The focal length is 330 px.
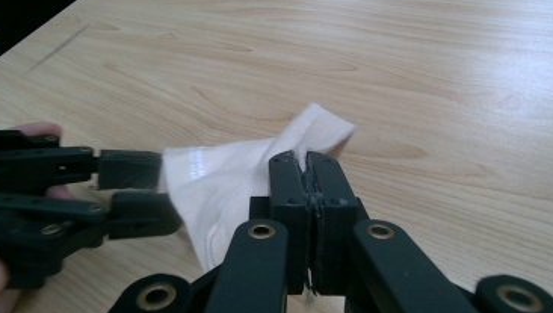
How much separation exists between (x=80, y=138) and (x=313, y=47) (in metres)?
0.21

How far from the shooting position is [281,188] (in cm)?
8.4

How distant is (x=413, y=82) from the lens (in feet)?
0.78

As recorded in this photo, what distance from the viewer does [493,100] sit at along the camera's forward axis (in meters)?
0.22

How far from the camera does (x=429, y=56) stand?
25.1 cm

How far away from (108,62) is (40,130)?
0.16 metres

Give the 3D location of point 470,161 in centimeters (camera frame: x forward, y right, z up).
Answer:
(19.4, 11.5, -0.3)

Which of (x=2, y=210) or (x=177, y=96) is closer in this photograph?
(x=2, y=210)

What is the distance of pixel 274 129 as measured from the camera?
23.7 centimetres

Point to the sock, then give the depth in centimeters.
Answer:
(219,177), 16.0 centimeters

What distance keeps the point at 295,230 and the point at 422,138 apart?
0.526 feet

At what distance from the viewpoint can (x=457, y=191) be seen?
7.24 inches

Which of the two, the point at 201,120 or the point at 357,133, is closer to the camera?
the point at 357,133

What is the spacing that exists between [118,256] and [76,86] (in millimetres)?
200

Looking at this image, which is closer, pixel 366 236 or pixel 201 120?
pixel 366 236

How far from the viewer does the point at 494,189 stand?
0.593ft

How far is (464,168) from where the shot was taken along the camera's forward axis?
191mm

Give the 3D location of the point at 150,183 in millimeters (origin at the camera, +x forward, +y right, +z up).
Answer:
(212, -82, -18)
